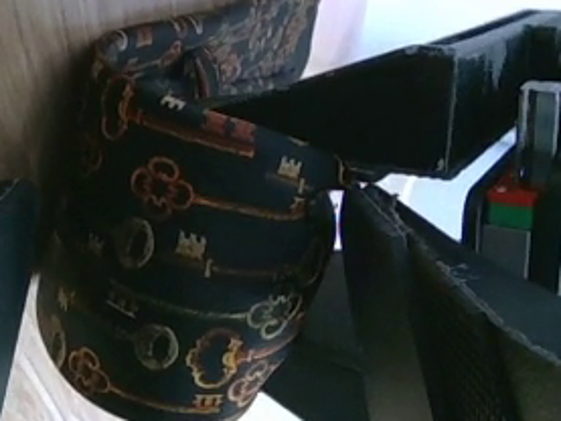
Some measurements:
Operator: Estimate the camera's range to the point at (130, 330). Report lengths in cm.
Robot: approximately 13.8 centimetres
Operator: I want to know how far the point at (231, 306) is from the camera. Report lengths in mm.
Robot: approximately 136 millimetres
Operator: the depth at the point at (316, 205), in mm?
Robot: approximately 140 millimetres
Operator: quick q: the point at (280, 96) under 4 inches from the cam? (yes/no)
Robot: no
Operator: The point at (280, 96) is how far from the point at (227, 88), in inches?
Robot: approximately 3.8 inches
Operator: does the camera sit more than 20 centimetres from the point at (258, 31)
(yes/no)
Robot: yes
